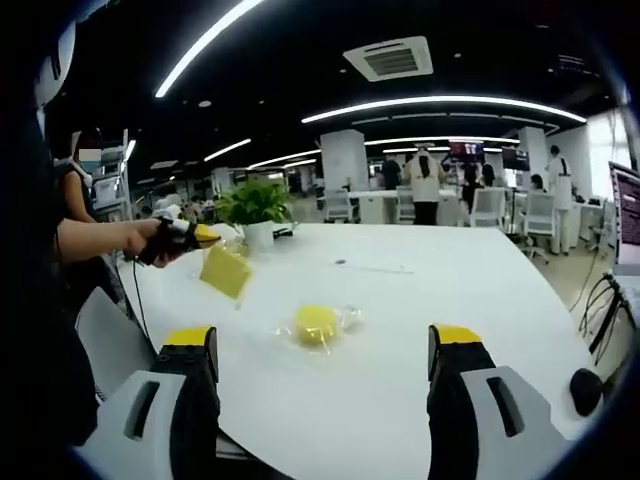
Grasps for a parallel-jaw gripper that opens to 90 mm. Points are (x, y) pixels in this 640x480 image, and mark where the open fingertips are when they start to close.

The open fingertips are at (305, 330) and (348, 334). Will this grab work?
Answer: No

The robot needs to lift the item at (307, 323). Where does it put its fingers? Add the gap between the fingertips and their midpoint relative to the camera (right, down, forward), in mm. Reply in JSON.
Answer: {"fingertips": [[294, 326], [340, 326]], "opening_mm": 90, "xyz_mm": [-8, 172, 375]}

